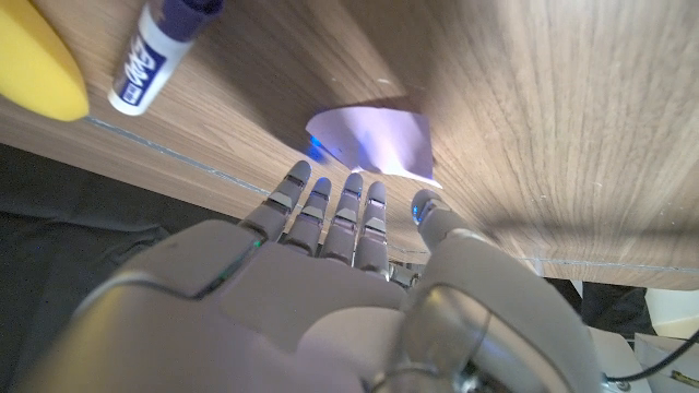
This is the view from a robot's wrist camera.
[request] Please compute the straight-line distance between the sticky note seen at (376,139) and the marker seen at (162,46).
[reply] Approximately 0.112 meters
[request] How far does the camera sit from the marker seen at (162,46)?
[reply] Approximately 0.098 meters
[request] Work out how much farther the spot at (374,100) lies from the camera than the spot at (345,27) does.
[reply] Approximately 0.034 meters
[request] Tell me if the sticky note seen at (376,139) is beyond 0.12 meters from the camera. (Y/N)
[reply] Y
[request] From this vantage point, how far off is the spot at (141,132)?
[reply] Approximately 0.219 meters
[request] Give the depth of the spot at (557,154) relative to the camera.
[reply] Approximately 0.145 meters
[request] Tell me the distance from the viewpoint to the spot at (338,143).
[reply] Approximately 0.172 meters
